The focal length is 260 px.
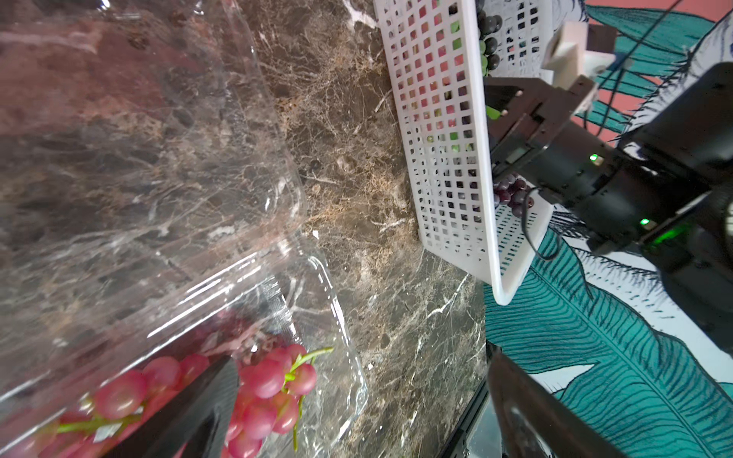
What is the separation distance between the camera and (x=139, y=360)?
0.144 m

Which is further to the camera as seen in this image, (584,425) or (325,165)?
(325,165)

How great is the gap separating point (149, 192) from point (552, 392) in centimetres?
72.6

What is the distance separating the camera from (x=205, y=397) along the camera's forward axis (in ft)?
0.253

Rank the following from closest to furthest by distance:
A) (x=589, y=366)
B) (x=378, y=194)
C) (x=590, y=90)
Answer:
(x=590, y=90) → (x=378, y=194) → (x=589, y=366)

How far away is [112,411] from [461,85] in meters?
0.274

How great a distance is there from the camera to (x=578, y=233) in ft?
1.436

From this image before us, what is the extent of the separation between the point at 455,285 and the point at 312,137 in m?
0.320

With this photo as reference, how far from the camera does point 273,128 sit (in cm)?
19.1

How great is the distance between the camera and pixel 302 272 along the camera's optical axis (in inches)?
8.44

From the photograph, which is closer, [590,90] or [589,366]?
[590,90]

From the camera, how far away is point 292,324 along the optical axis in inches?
8.27

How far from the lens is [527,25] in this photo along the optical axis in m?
0.334

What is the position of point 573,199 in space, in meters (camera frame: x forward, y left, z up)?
(0.212, -0.177, 0.018)

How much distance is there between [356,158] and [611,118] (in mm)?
410

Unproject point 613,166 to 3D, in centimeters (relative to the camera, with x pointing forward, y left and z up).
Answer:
(19.3, -19.1, 3.9)

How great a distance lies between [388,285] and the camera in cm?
29.3

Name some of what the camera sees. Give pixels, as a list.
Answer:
- clear box (317, 277)
